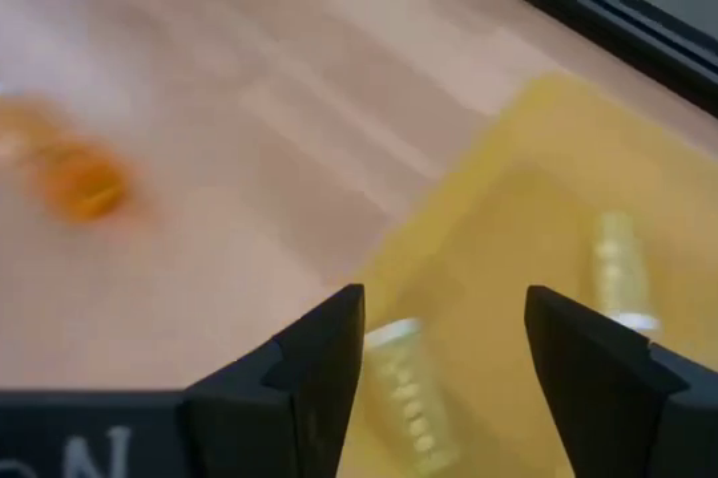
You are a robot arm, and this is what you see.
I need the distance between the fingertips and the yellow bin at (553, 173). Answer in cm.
The fingertips are 17.4 cm from the yellow bin at (553, 173).
